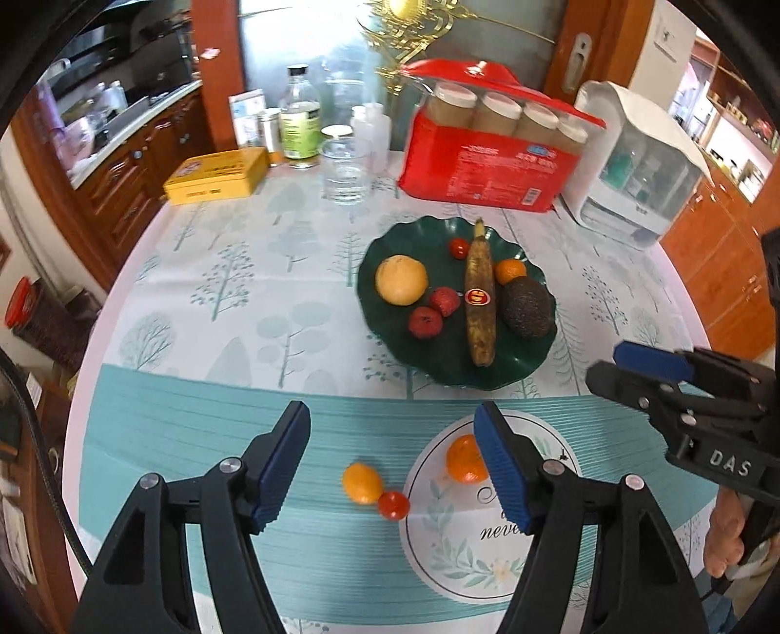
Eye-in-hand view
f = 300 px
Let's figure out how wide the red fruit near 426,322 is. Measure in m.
0.035 m
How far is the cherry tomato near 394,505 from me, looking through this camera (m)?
0.216 m
